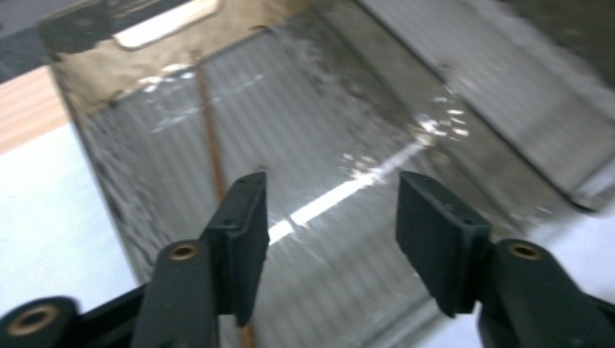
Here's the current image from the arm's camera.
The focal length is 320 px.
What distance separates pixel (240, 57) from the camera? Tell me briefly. That's 27.4 cm.
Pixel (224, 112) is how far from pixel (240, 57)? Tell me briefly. I get 5.7 cm.
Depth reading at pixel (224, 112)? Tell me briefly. Depth: 25.2 cm.
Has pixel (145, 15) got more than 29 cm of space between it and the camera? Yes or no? No
